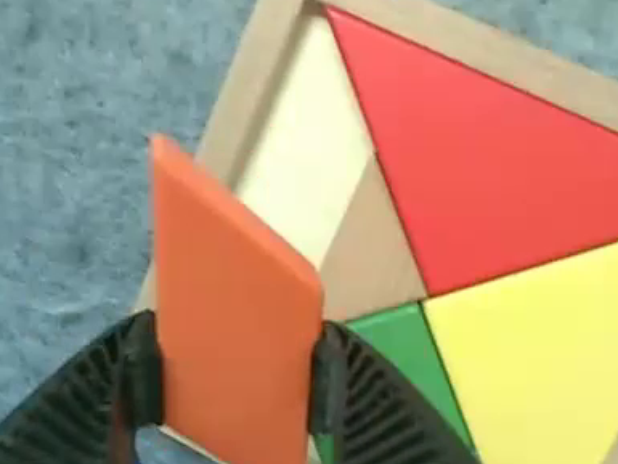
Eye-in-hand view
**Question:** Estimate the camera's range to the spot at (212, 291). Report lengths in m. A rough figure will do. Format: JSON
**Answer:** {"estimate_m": 0.11}

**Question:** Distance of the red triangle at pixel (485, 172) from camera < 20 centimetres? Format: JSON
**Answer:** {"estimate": true}

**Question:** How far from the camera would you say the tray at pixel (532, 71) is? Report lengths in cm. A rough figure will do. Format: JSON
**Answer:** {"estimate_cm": 16}

